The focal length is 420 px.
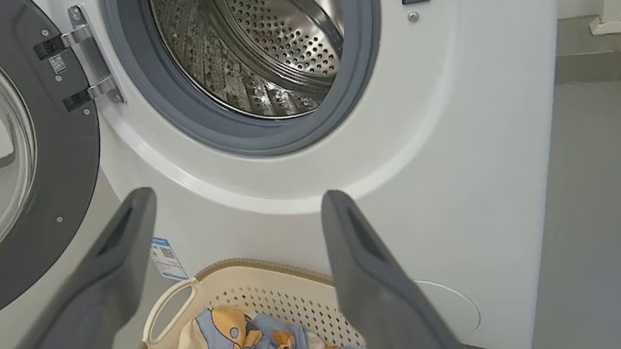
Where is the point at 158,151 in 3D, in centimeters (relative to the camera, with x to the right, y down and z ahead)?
(-21.6, -3.1, 56.7)

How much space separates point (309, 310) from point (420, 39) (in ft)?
1.24

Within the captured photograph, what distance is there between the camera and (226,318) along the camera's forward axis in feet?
1.79

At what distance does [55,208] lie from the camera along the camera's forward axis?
1.618ft

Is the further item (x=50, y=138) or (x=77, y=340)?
(x=50, y=138)

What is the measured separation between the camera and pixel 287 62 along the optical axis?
0.76m

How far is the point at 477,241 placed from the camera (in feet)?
1.52

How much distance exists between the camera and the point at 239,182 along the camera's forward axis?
556 millimetres

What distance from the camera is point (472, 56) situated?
0.35 m

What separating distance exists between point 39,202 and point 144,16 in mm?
272

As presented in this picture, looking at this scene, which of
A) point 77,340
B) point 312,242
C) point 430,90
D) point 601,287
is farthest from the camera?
point 601,287

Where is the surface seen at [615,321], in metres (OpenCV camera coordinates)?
(0.366, 0.177, 0.597)

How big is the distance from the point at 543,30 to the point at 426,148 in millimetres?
133

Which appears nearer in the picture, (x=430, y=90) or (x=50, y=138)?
(x=430, y=90)

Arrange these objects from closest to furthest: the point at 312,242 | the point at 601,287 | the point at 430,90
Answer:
the point at 430,90 → the point at 312,242 → the point at 601,287

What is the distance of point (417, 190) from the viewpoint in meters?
0.45

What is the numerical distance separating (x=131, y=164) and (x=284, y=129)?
25.4 cm

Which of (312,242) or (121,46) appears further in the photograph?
(312,242)

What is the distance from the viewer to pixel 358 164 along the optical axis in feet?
1.55

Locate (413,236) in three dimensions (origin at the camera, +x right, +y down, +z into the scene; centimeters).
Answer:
(10.5, 6.6, 48.8)

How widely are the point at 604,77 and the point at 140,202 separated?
1169 mm

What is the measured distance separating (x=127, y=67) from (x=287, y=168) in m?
0.24

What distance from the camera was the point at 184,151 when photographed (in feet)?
1.81
